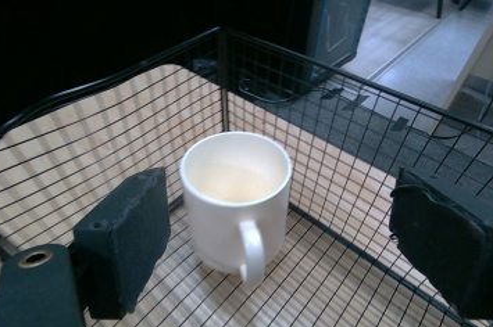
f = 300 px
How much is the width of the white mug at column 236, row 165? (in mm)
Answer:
70 millimeters
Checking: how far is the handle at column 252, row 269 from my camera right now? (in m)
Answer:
0.186 meters
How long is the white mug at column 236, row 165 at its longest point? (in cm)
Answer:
11.1 centimeters
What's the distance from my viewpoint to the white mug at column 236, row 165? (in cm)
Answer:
26.2 centimeters
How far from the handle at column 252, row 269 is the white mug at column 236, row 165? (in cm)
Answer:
10.0 centimeters
